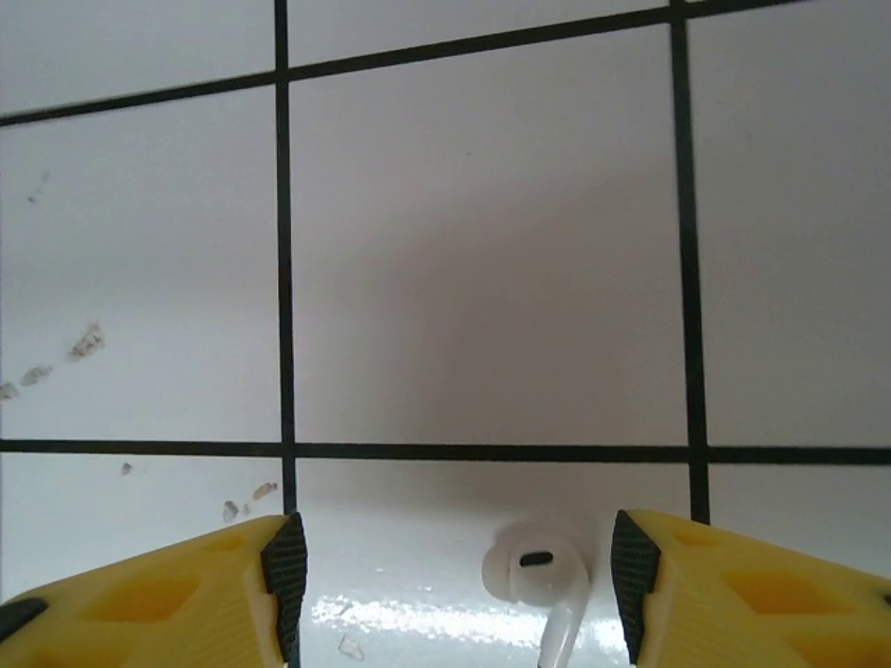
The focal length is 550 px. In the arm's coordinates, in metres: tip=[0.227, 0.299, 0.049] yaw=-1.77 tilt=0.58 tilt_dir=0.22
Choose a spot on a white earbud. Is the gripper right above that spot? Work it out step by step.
White earbud: pixel (539, 571)
Going straight down, the gripper lands at: (497, 493)
Error right in the image ≈ 0.010 m
Error up in the image ≈ -0.016 m
Image right, in the arm's axes = (cos(yaw), sin(yaw)) = (cos(-1.77), sin(-1.77)) = (-0.198, -0.980)
Image up, in the arm's axes = (-sin(yaw), cos(yaw)) = (0.980, -0.198)
Move = error right × image right + error up × image up = 0.010 × (-0.198, -0.980) + (-0.016) × (0.980, -0.198) = (-0.018, -0.007) m
New position = tip + move = (0.227, 0.299) + (-0.018, -0.007) = (0.209, 0.292) m
Length of the move = √((-0.018)² + (-0.007)²) = 0.019 m
Lined up (within 0.02 m)? 0.019 < 0.02, so yes
